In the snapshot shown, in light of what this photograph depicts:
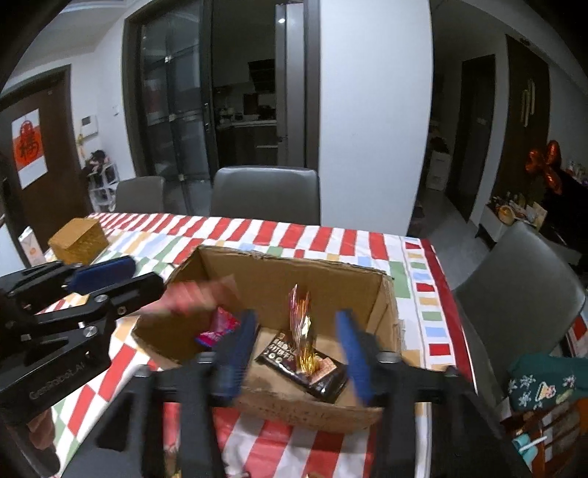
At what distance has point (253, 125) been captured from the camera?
2.87 meters

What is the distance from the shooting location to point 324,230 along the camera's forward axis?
56.6 centimetres

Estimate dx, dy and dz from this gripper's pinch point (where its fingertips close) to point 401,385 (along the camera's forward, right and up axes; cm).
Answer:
(-7.0, 3.3, -0.6)

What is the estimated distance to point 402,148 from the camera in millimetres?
1036

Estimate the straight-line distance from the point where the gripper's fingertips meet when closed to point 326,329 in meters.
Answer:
0.19

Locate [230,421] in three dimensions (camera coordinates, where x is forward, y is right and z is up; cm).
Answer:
(21.9, -8.5, -21.2)

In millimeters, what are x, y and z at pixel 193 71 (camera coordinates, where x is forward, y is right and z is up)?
(1038, -700, 1224)

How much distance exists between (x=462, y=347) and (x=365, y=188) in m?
1.09

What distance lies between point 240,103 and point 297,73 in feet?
8.25

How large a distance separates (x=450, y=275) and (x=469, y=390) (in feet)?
5.84

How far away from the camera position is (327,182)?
126.8 centimetres

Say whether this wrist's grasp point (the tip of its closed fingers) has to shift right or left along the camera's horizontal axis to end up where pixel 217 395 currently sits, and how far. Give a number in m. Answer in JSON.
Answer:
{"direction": "left", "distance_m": 0.027}

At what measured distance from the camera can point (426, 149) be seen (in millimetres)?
2601

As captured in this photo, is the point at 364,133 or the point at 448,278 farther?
the point at 448,278

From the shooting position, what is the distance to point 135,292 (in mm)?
99

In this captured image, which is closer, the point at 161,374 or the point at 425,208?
the point at 161,374

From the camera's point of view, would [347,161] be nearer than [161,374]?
No

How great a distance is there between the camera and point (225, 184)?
2.307 feet

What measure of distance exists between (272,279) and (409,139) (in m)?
1.16

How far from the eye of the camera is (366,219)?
1.35 m

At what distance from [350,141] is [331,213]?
1.540 feet

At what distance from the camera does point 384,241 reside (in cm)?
52.9

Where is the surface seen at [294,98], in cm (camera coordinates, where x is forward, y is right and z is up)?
(114.3, -1.5, 93.6)

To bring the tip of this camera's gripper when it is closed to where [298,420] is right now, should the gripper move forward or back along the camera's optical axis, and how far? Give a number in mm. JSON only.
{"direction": "forward", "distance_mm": 45}

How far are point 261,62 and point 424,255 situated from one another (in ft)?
11.32

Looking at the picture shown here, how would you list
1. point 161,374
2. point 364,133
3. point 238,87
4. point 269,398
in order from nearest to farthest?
point 161,374, point 269,398, point 364,133, point 238,87

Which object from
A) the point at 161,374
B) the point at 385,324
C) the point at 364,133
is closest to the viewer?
the point at 161,374
